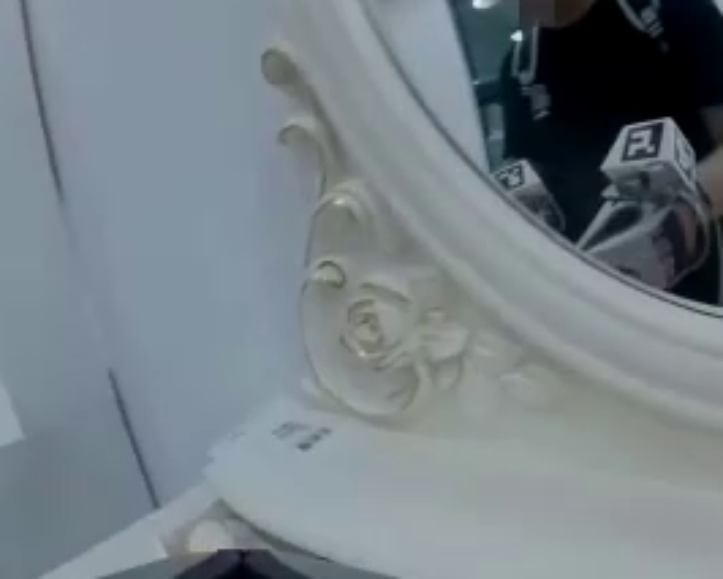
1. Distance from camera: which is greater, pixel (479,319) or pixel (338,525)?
pixel (479,319)
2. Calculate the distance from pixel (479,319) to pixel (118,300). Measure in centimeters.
~68.8 cm
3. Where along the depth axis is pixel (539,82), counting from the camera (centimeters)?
~25.8 cm
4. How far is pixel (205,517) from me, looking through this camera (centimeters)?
~28.6 cm
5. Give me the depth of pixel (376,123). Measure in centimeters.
~27.8 cm
